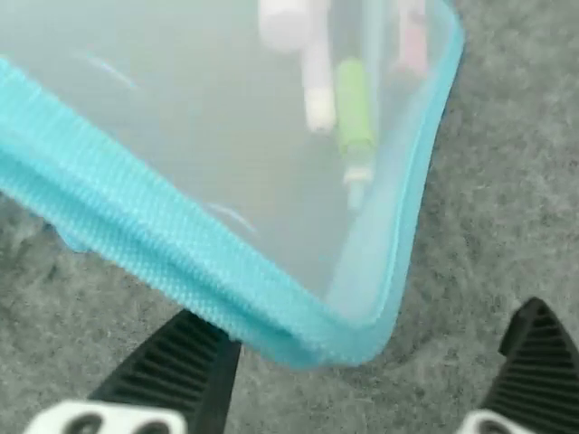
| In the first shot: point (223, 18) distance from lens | 7 inches. |
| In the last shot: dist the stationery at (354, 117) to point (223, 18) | 3 inches. |
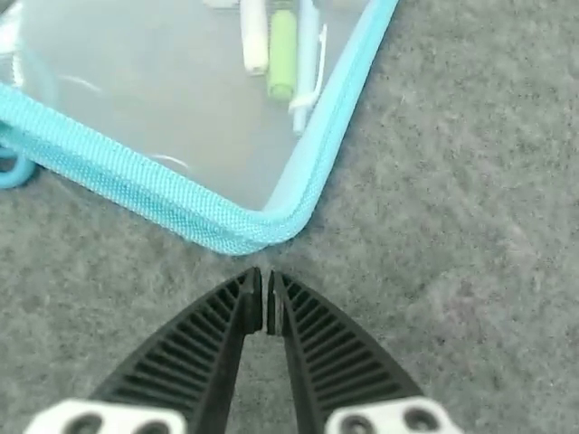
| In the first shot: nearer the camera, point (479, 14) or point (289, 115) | Point (289, 115). |
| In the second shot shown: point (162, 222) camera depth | 6 inches. |
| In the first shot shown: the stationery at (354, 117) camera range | 7 inches. |
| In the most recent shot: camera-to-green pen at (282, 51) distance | 8 inches. |
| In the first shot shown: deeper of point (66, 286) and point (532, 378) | Point (66, 286). |
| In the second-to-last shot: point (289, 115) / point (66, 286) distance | 5 inches. |
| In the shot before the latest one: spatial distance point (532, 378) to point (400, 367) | 5 inches. |
